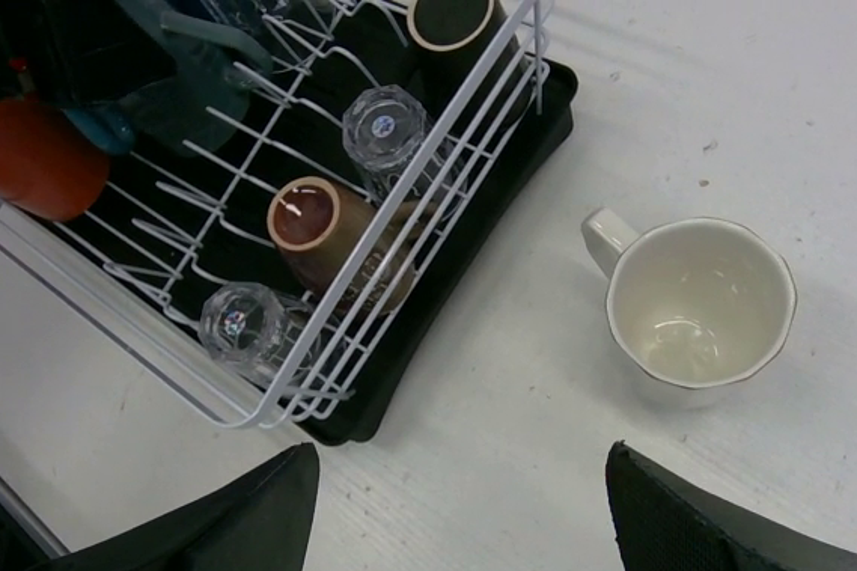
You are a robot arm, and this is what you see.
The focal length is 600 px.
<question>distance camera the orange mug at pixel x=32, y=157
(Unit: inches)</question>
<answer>16.5 in</answer>
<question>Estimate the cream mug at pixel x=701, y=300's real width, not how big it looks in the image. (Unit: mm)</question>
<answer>81 mm</answer>
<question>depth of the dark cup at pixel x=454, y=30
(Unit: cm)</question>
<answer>30.8 cm</answer>
